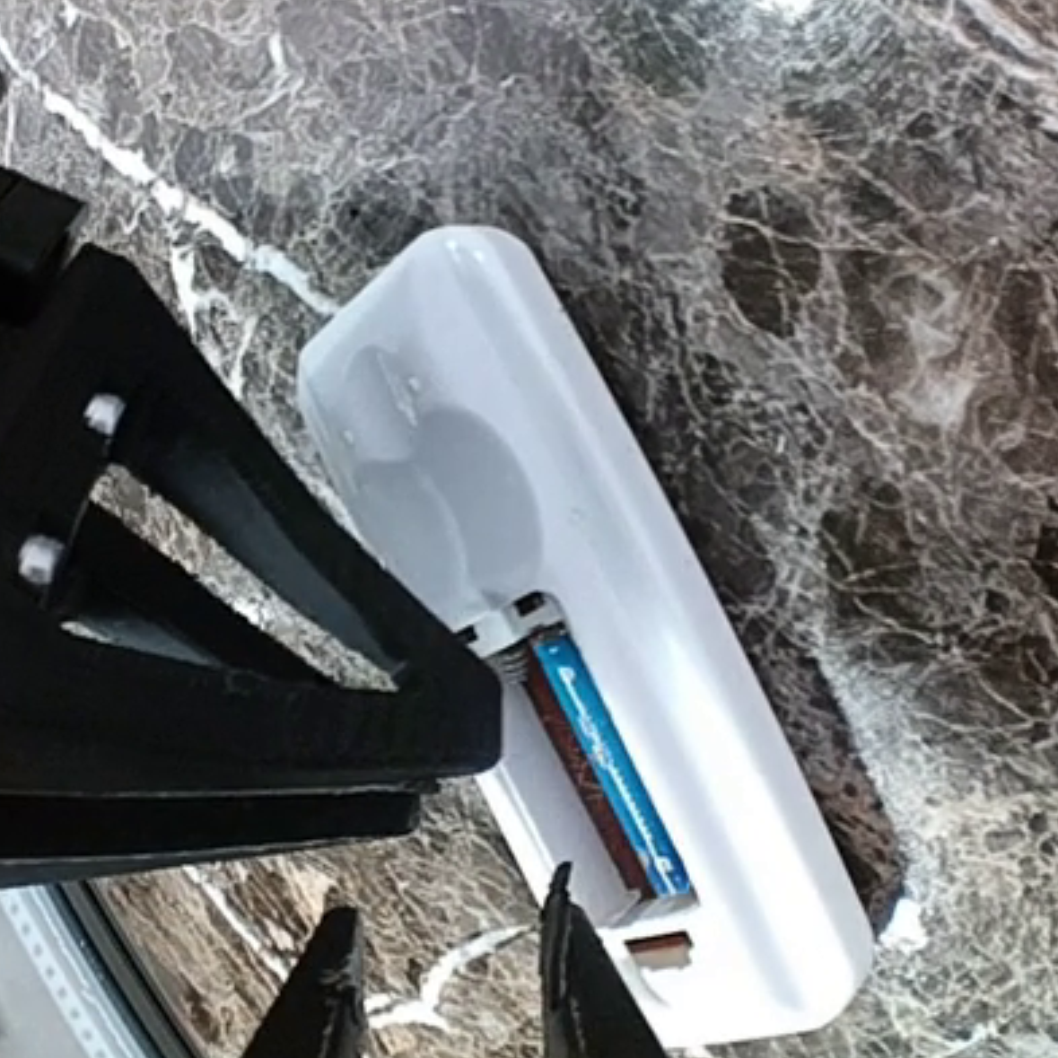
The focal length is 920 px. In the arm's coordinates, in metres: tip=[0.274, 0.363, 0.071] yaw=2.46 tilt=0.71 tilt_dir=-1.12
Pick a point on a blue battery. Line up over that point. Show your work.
Blue battery: pixel (572, 682)
Where the gripper would land: (621, 805)
Error right in the image: about -0.008 m
Error up in the image: about 0.018 m
Image right, in the arm's axes = (cos(yaw), sin(yaw)) = (cos(2.46), sin(2.46)) = (-0.777, 0.630)
Image up, in the arm's axes = (-sin(yaw), cos(yaw)) = (-0.630, -0.777)
Move = error right * image right + error up * image up = -0.008 * (-0.777, 0.630) + 0.018 * (-0.630, -0.777) = (-0.005, -0.019) m
Goal = tip + move = (0.274, 0.363) + (-0.005, -0.019) = (0.269, 0.344) m
Distance to move = sqrt((-0.005)^2 + (-0.019)^2) = 0.01965 m
Lined up already (within 0.02 m)? 0.01965 < 0.02, so yes
